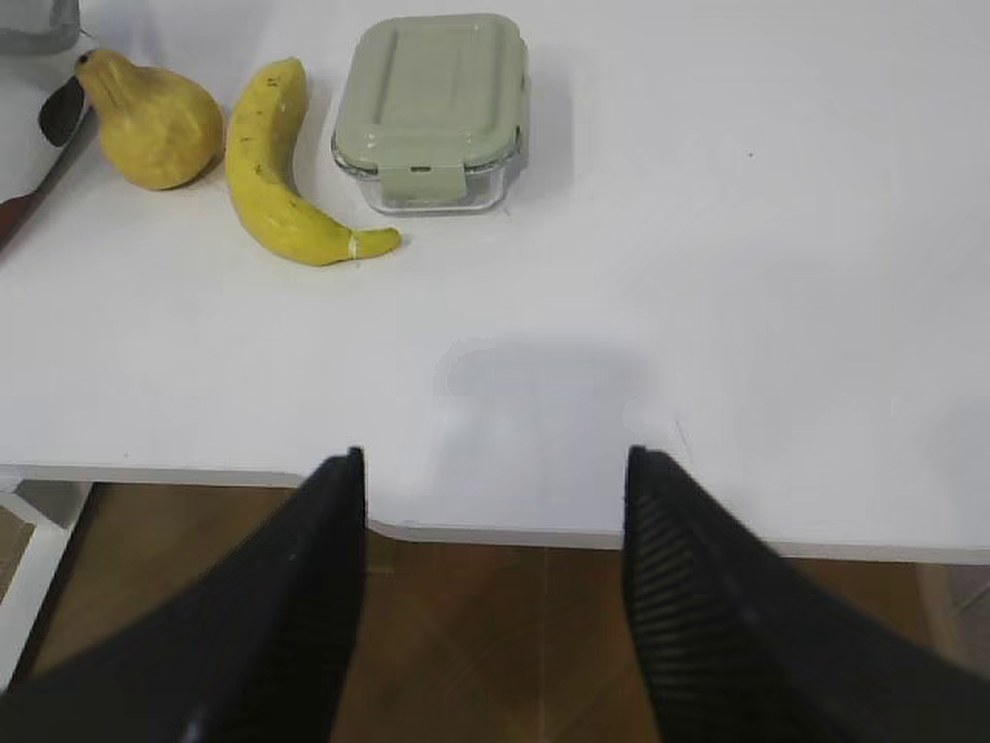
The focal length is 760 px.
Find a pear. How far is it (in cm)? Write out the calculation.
Location: (147, 123)
Endpoints: (99, 132), (208, 93)
Span in pixels = sqrt((208 - 99)^2 + (132 - 93)^2) = 116 px
Actual span: about 6.7 cm
Distance from the camera = focal length * actual span / span in pixels = 760 * 6.7 / 116 = 43.9 cm
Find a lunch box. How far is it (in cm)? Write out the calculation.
Location: (435, 113)
Endpoints: (338, 116), (528, 112)
Span in pixels = sqrt((528 - 338)^2 + (116 - 112)^2) = 190 px
Actual span: about 10.6 cm
Distance from the camera = focal length * actual span / span in pixels = 760 * 10.6 / 190 = 42.4 cm
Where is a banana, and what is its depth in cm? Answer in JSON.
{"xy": [280, 186], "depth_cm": 43.0}
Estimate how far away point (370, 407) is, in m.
0.381
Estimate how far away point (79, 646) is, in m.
1.168
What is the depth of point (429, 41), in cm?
45.9
